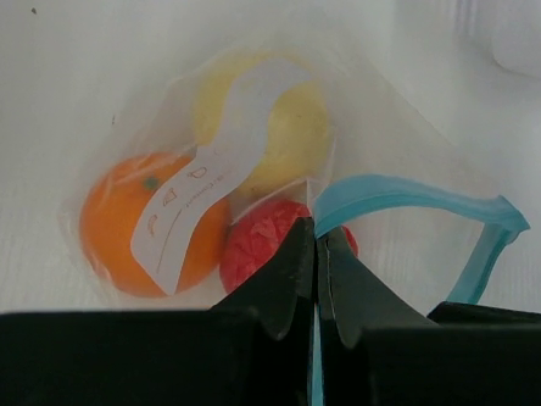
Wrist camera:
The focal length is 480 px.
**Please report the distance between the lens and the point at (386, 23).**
It's about 32.1 centimeters away.

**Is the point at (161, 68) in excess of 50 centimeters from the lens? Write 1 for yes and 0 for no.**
0

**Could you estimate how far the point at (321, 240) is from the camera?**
Roughly 12.1 centimeters from the viewpoint.

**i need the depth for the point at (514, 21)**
Close to 27.7 centimeters.

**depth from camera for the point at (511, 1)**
Looks like 28.6 centimeters.

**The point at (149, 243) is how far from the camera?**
I'd say 21.7 centimeters.

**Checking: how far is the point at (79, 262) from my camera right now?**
Depth: 29.4 centimeters.

